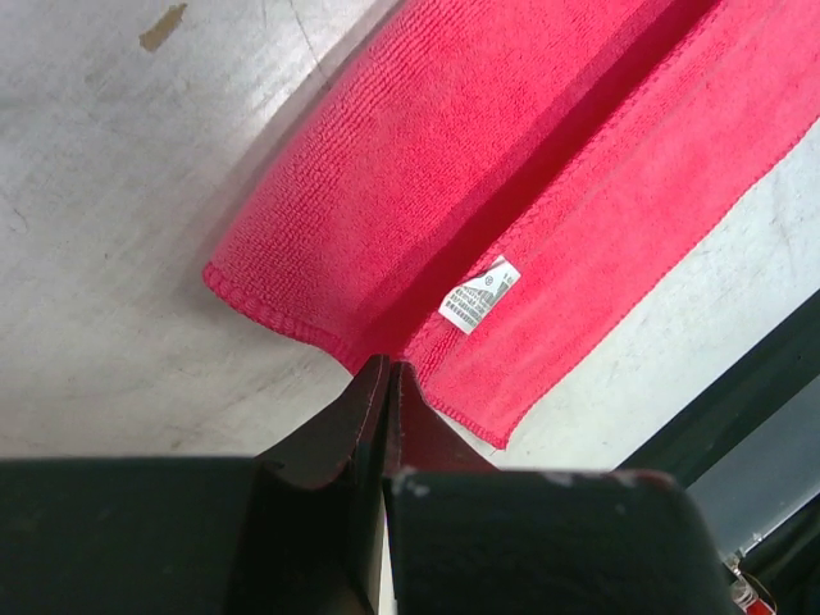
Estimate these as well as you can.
Need the white label's length.
A. 2.6 cm B. 1.2 cm
A.

Give me the range from the camera to the hot pink towel.
A. 7.6 cm B. 34.2 cm C. 16.2 cm
C.

How far is the white label from where the picture was taken?
A. 8.0 cm B. 11.3 cm C. 16.0 cm
C.

